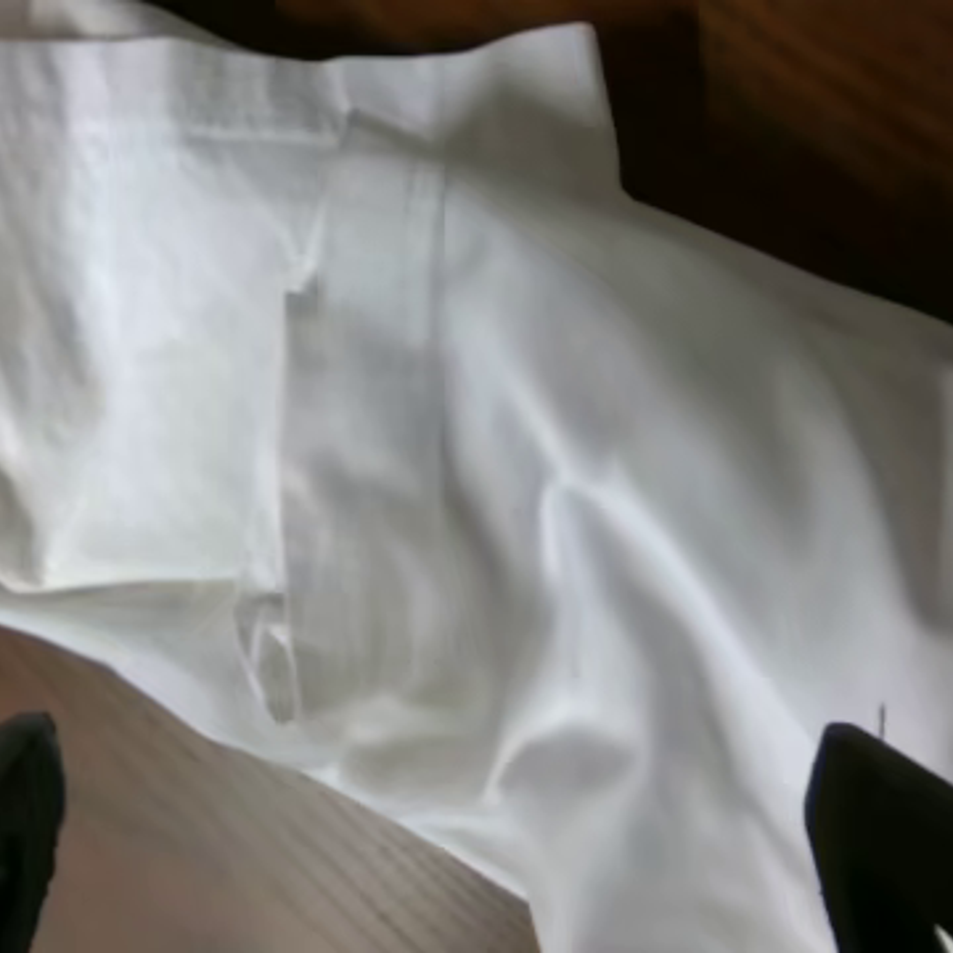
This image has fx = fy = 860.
lateral move to align with the white garment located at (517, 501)	Right 16 millimeters.
axial distance tip to the white garment	85 millimeters.
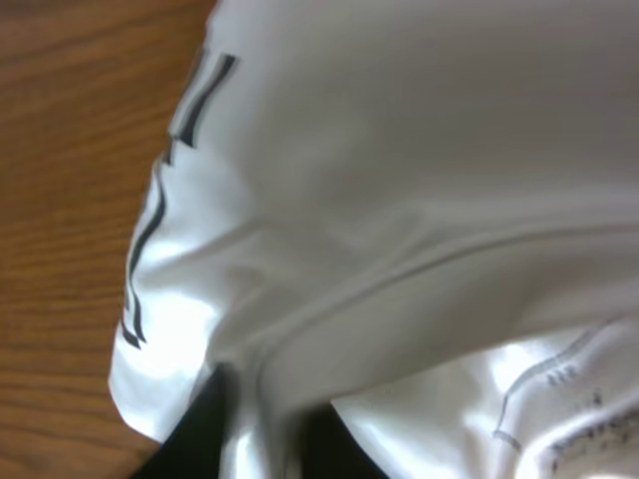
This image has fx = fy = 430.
lateral move to align with the white garment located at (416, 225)	Right 50 millimeters.
axial distance tip to the white garment	58 millimeters.
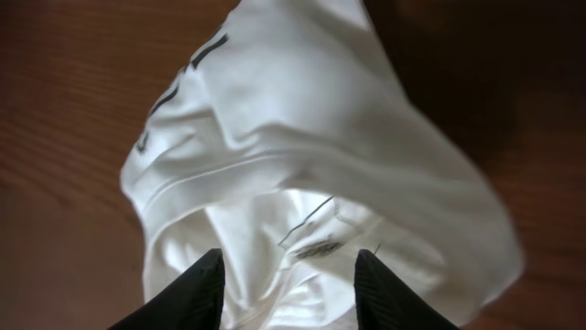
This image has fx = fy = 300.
lateral move to align with the white garment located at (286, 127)	Left 2 millimeters.
axial distance tip to the white garment	65 millimeters.
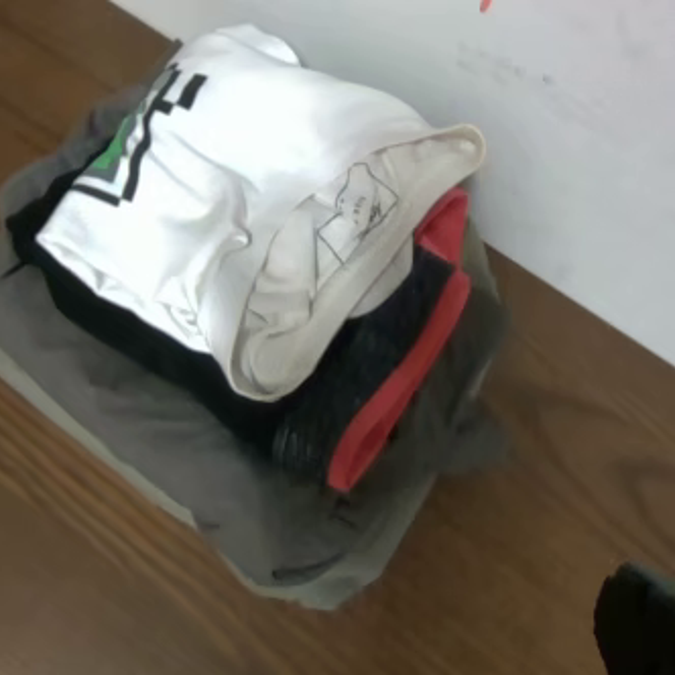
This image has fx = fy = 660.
lateral move to align with the white garment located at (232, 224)	Left 31 millimeters.
axial distance tip to the white garment	283 millimeters.
